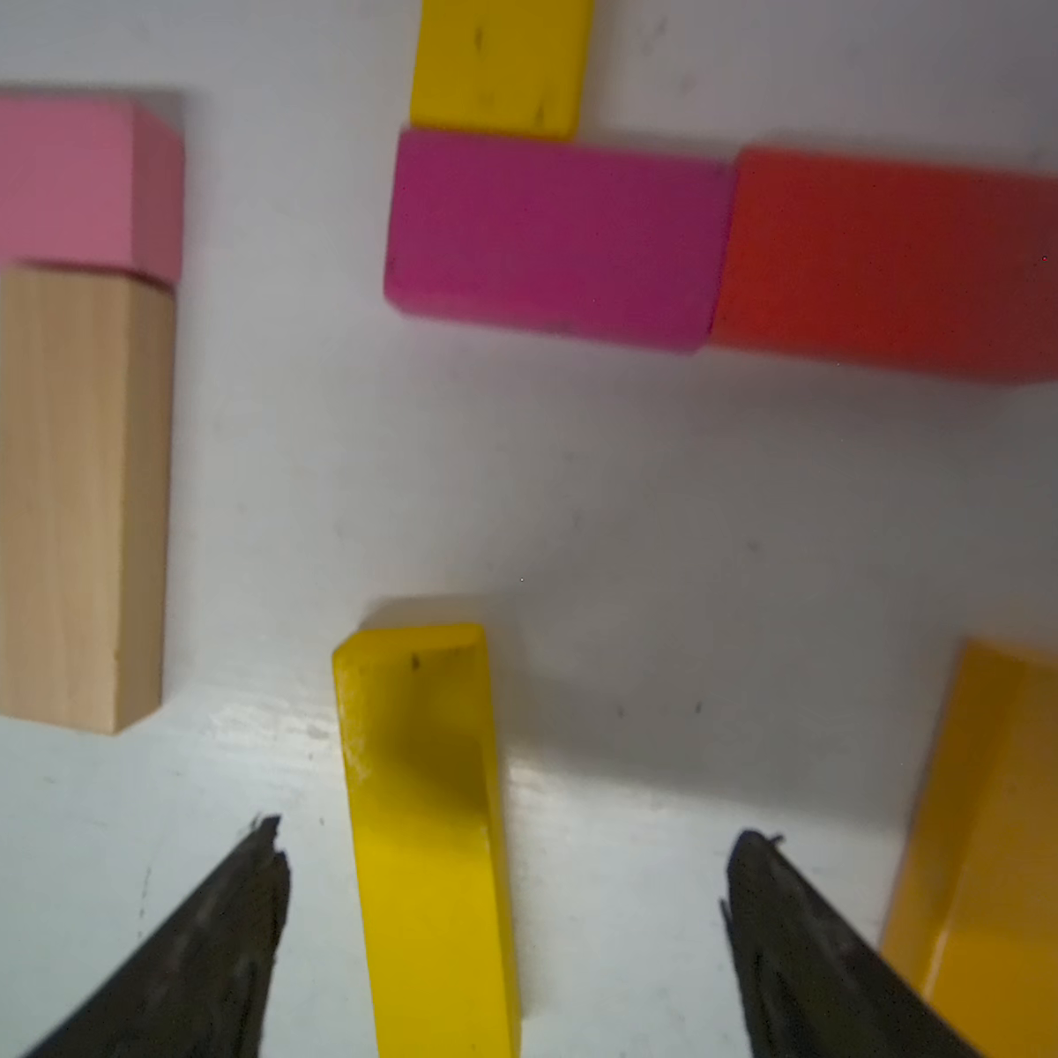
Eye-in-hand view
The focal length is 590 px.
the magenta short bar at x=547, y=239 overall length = 6.0 cm.
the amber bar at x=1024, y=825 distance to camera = 10.7 cm.
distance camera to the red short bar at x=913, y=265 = 9.9 cm.
